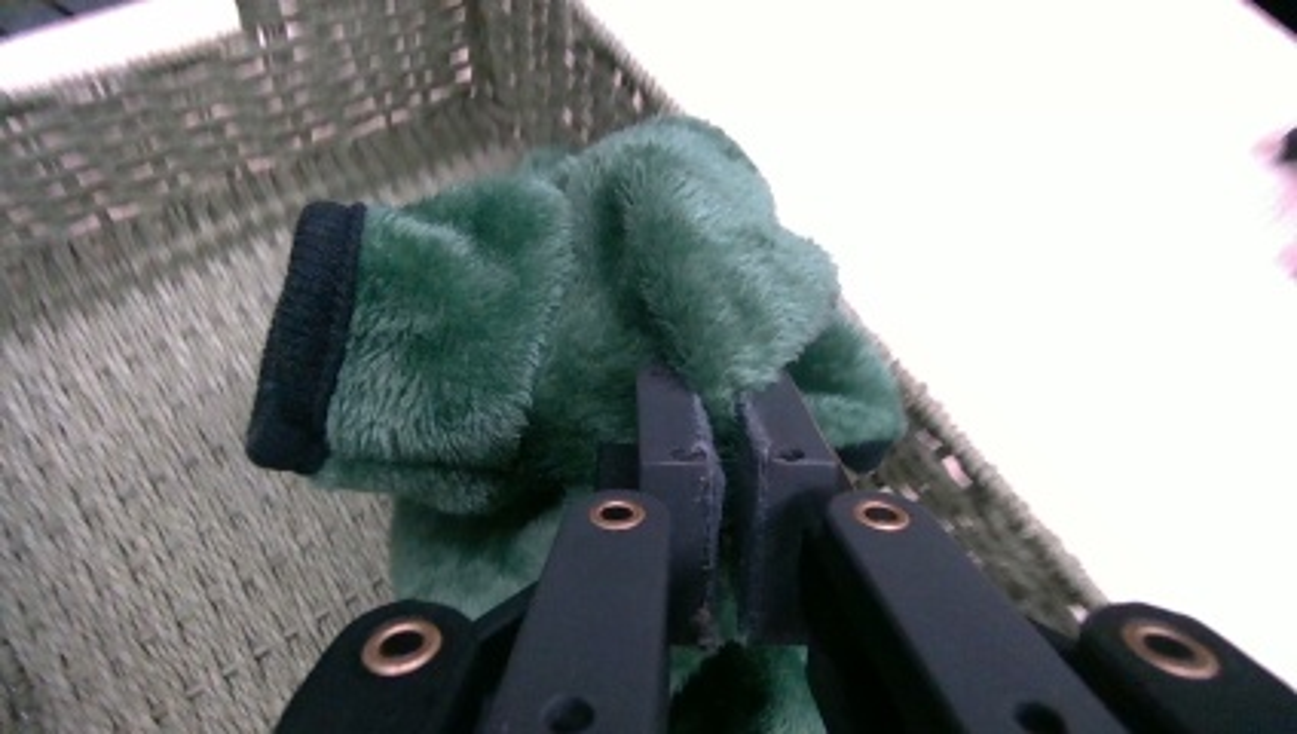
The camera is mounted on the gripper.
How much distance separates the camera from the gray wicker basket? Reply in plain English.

The gray wicker basket has a depth from the camera of 23.2 cm.

